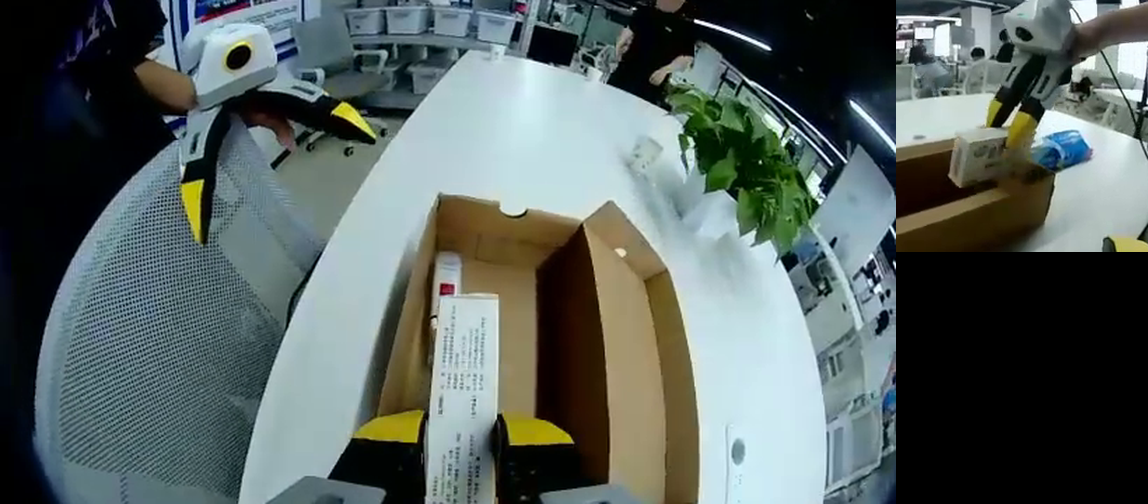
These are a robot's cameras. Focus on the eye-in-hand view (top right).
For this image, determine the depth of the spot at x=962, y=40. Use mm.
About 3852 mm.

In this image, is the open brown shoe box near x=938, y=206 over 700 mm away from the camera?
no

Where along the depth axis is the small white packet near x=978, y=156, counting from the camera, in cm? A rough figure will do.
Approximately 25 cm.

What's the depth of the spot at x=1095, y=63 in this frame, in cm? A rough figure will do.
Looks like 508 cm.

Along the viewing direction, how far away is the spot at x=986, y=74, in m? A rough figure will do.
Maybe 2.98 m.

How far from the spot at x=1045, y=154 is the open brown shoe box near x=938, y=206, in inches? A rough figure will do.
Around 10 in, point to point.

